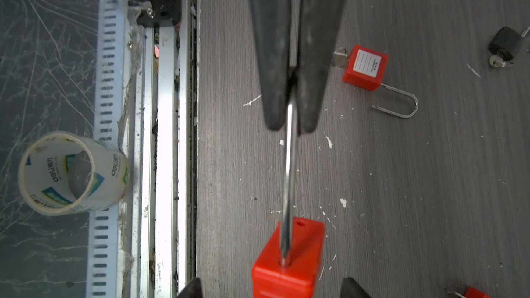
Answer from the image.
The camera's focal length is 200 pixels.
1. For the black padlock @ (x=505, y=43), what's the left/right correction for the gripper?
Something like 30.1 centimetres right.
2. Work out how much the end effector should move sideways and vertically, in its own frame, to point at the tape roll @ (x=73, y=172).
Go 26.2 centimetres left and 3.7 centimetres down.
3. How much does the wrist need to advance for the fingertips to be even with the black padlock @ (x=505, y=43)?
I'd say 23.9 centimetres.
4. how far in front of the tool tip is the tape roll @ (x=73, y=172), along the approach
Approximately 18.3 centimetres.
